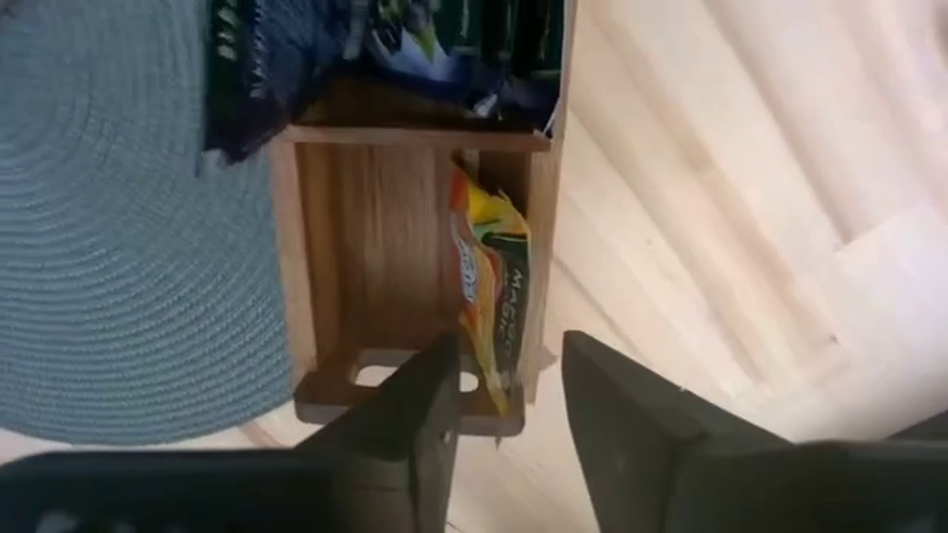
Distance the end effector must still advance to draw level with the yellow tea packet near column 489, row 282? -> 0.024 metres
